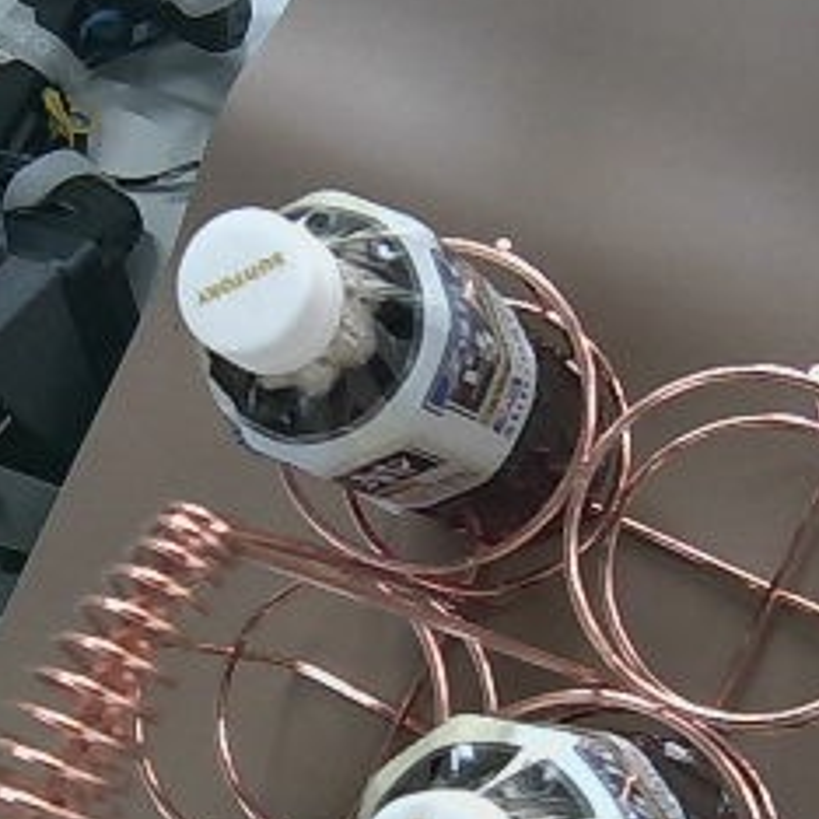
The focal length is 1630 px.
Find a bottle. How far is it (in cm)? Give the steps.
Location: (376, 369)
Edges: (328, 478), (431, 232)
Apparent size = √((431 − 328)² + (478 − 232)²) = 267 px
True size ≈ 5.8 cm
Distance = focal length × true size ÷ apparent size = 1630 × 5.8 ÷ 267 = 35.4 cm
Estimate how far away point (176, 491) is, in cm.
55.3
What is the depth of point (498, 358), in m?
0.38
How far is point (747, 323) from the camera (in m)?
0.51
